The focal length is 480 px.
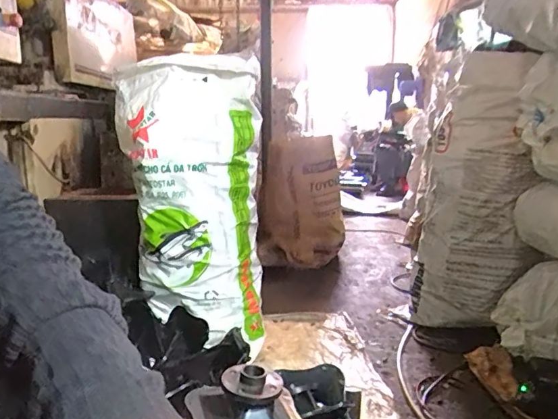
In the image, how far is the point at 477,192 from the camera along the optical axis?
1.472 m

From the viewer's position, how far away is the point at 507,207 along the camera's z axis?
142.4 centimetres

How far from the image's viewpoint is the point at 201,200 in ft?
4.352

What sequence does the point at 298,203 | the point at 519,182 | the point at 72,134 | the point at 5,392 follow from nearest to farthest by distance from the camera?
the point at 5,392 → the point at 519,182 → the point at 72,134 → the point at 298,203

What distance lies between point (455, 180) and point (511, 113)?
25.1 cm

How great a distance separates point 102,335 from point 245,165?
1.170 m

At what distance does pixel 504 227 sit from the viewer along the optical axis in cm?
144.4

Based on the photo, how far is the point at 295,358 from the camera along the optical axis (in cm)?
144.1

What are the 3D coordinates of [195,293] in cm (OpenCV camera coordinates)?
(-24.0, 24.2, 136.7)

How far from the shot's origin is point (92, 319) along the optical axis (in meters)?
0.272

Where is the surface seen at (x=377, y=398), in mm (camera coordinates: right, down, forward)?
(255, 487, 1221)

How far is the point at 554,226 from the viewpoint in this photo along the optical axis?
1.286 metres

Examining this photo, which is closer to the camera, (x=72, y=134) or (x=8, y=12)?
(x=8, y=12)

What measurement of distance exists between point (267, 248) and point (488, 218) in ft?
3.366

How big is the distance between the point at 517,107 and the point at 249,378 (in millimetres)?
1036

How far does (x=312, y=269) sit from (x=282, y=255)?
15.5 cm

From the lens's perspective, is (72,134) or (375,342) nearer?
(375,342)

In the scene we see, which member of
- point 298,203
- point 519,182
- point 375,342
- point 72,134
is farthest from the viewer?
point 298,203

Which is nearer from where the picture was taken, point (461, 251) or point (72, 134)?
point (461, 251)

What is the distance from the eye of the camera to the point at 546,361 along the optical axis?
3.818ft

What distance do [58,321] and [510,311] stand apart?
1.313m

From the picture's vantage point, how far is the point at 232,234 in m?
1.381

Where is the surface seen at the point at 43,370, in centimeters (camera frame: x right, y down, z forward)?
(-12.2, 8.3, 24.6)
